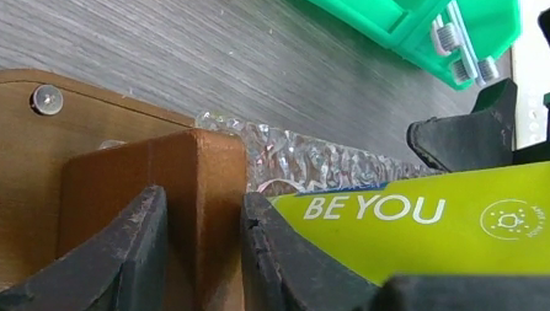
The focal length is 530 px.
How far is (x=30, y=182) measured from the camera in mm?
181

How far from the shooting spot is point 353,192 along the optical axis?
0.160m

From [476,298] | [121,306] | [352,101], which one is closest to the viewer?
[476,298]

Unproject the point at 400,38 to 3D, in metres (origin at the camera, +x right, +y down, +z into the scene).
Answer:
(0.089, -0.084, 0.394)

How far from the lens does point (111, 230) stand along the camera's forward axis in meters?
0.109

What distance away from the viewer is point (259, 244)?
4.18 inches

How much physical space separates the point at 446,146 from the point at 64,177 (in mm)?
192

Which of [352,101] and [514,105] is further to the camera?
[352,101]

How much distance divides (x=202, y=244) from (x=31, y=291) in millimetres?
66

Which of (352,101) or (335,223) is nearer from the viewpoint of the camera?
(335,223)

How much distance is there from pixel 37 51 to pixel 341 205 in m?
0.147

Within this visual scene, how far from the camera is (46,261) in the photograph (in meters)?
0.183

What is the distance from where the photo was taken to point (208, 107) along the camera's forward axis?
0.291 m

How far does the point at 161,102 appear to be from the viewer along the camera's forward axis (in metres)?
0.266

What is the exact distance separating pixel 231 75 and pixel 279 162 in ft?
0.428

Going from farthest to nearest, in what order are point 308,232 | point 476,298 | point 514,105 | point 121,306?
point 514,105 → point 308,232 → point 121,306 → point 476,298

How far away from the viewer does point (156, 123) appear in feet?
0.748

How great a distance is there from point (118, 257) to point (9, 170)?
0.349 ft

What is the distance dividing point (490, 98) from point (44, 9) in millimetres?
260

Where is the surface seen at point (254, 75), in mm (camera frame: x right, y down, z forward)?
(-13, -49, 323)

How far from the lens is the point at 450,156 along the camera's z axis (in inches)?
11.31

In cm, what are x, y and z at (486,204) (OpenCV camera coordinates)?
(5.1, 1.2, 13.7)

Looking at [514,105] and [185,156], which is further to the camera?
[514,105]
